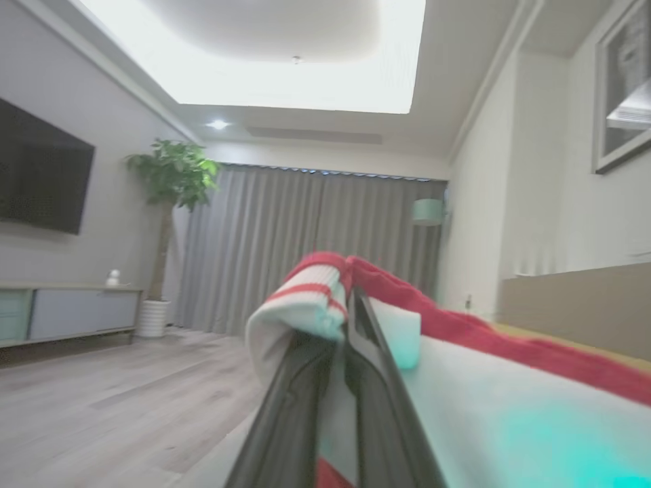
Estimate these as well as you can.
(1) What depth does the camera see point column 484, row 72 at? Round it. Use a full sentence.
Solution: Seen from the camera, point column 484, row 72 lies at a depth of 2.4 m.
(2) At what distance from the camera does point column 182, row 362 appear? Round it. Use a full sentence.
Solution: Looking through the camera, point column 182, row 362 is about 2.5 m away.
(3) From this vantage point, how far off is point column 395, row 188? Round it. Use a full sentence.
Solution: In this image, the depth of point column 395, row 188 is roughly 3.8 m.
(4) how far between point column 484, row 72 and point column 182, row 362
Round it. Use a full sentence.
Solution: Point column 484, row 72 and point column 182, row 362 are 3.1 m apart.
